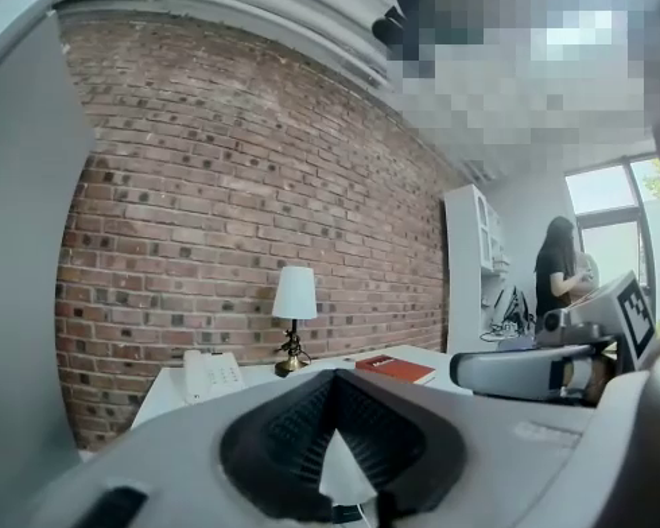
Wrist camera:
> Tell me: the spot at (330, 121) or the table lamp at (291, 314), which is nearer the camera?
The table lamp at (291, 314)
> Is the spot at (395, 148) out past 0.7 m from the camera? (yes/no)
Yes
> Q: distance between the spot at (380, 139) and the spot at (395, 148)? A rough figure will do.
0.16 m
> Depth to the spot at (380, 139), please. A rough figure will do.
1.30 m
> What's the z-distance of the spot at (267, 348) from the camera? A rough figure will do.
0.76 m
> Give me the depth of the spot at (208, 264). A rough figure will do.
0.68 m
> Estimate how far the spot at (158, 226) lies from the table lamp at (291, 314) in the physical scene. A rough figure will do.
0.57 m
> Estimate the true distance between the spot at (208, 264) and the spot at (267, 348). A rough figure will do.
0.40 m
